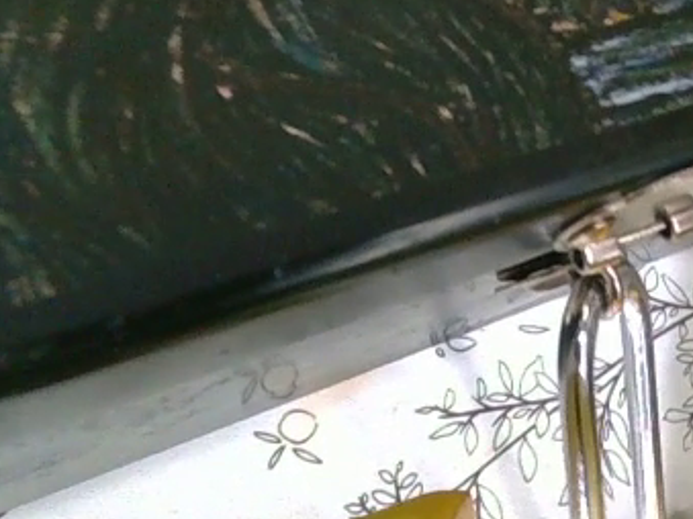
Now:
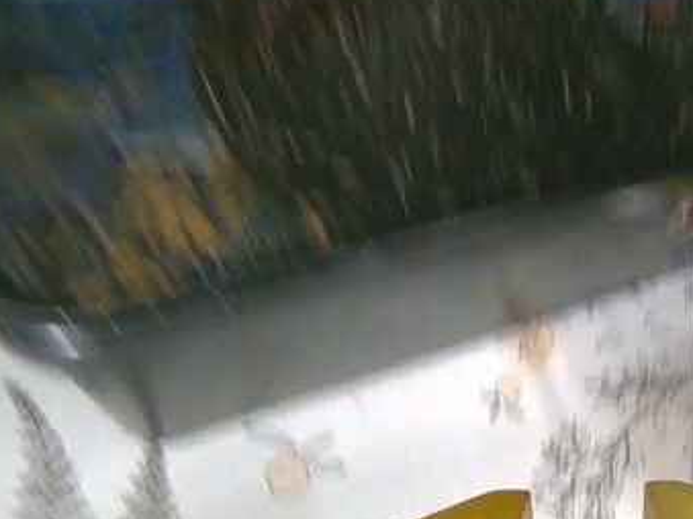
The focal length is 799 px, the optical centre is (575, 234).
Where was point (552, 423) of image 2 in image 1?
[366, 471]
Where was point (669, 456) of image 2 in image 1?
[542, 502]
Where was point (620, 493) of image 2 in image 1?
out of view
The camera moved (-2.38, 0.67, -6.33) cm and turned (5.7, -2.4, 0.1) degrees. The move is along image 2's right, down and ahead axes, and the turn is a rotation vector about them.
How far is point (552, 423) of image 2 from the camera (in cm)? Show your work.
In image 1: (366, 471)
Lens distortion: small
Corrected for the turn = (366, 471) rotated by (-5.7, 2.4, -0.1) degrees = (395, 558)
Shift in x = 395 - 552 = -157 px
Pixels from centre = 395 - 575 = -180 px
Depth = (focal length * move right - pixels from centre * move ahead) / shift = (799 * (-2.38) - (-180) * (-6.33)) / (-157) = (-1901.62 - 1139.4) / (-157) = -3041.02 / (-157) = 19.4 cm
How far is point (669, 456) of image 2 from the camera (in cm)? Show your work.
In image 1: (542, 502)
Lens distortion: small
Corrected for the turn = (542, 502) rotated by (-5.7, 2.4, -0.1) degrees = (575, 594)
Shift in y = 594 - 456 = 138 px
Pixels from centre = 594 - 234 = 360 px
Depth = (focal length * move down - pixels from centre * move ahead) / shift = (799 * 0.67 - 360 * (-6.33)) / 138 = (535.33 - (-2278.8)) / 138 = 2814.13 / 138 = 20.4 cm
